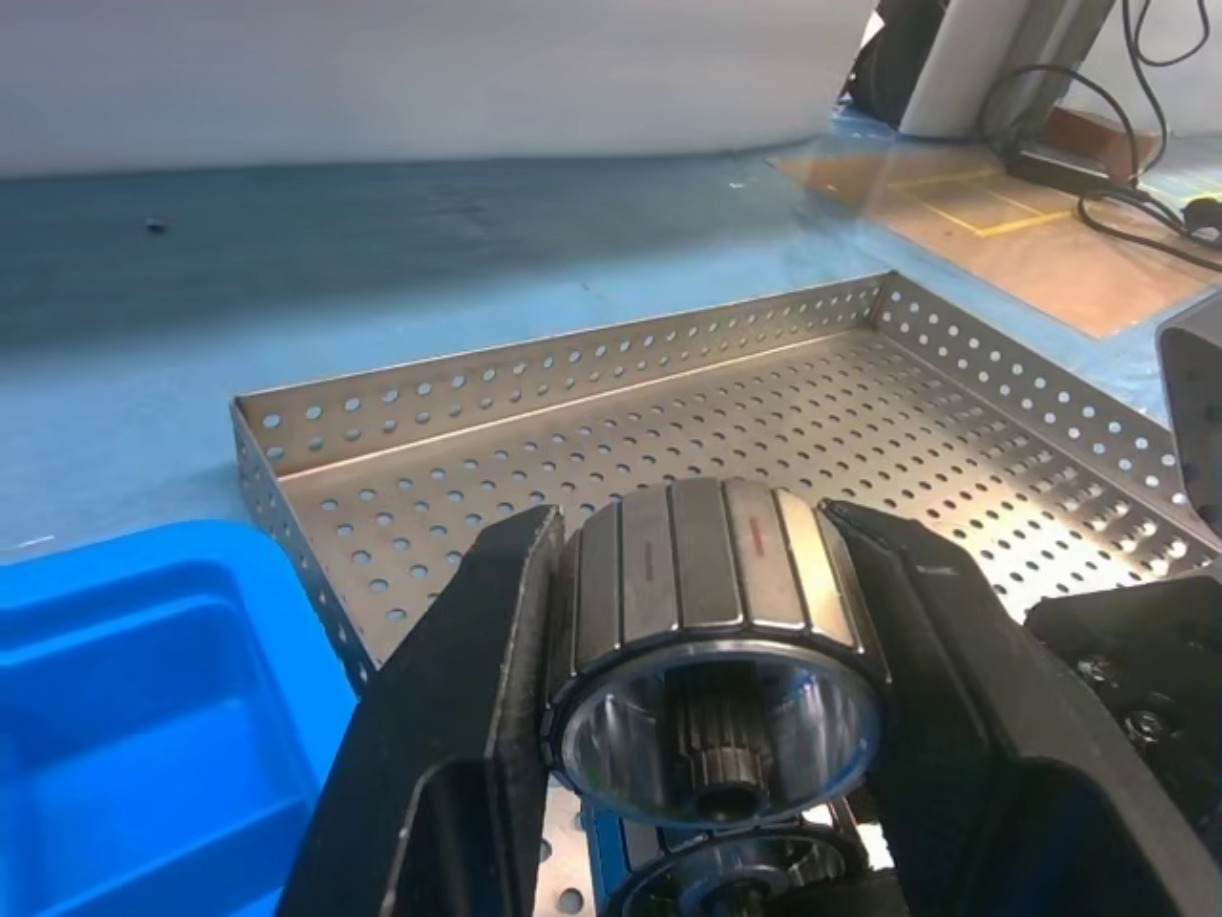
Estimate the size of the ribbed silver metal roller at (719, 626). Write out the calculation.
Physical span: about 3.8 cm
Endpoints: (706, 828), (729, 481)
Span in pixels = sqrt((729 - 706)^2 + (828 - 481)^2) = 348 px
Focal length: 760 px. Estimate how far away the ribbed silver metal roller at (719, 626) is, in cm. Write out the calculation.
Distance from the camera = focal length * physical span / span in pixels = 760 * 3.8 / 348 = 8.3 cm
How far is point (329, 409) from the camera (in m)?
0.272
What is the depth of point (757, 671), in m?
0.080
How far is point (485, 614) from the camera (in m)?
0.073
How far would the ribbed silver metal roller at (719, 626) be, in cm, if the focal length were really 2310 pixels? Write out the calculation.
Distance from the camera = focal length * physical span / span in pixels = 2310 * 3.8 / 348 = 25.2 cm
